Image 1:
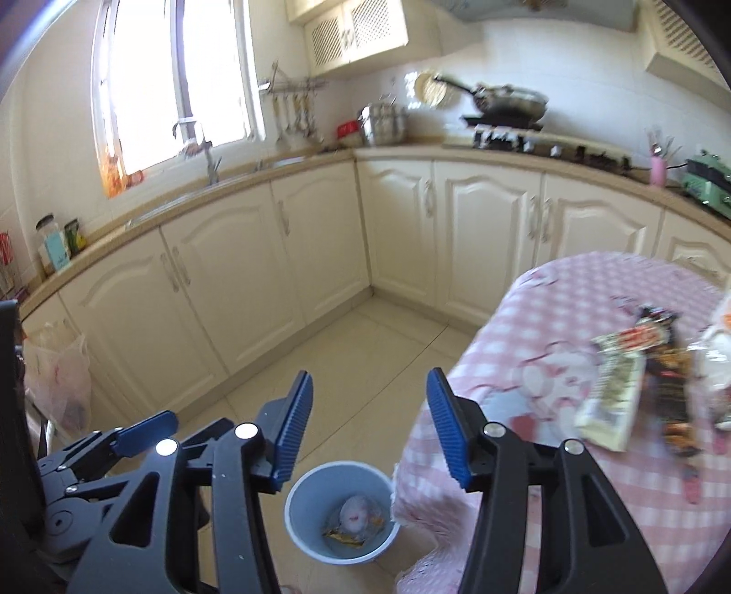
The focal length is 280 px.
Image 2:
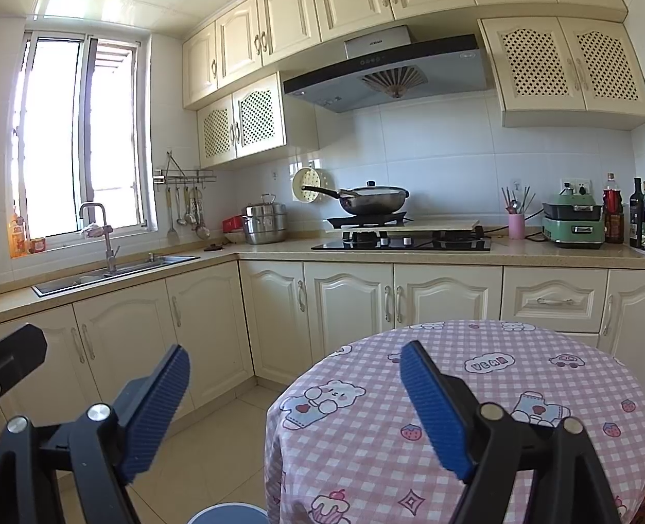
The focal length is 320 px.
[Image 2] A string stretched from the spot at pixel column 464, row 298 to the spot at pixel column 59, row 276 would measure 184.5 centimeters.
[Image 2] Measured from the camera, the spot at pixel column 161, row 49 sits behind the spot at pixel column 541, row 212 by 38.8 centimeters.
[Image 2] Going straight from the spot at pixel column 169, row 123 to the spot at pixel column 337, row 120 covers 109.1 centimeters.
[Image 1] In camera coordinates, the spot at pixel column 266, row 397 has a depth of 105.3 centimeters.
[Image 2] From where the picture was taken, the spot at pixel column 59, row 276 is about 121.3 centimeters away.
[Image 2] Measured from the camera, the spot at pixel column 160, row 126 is 171.6 centimeters away.
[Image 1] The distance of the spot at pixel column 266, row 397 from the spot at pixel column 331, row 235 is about 74.9 centimeters.
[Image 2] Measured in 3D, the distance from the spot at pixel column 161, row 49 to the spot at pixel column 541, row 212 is 250.0 centimeters.
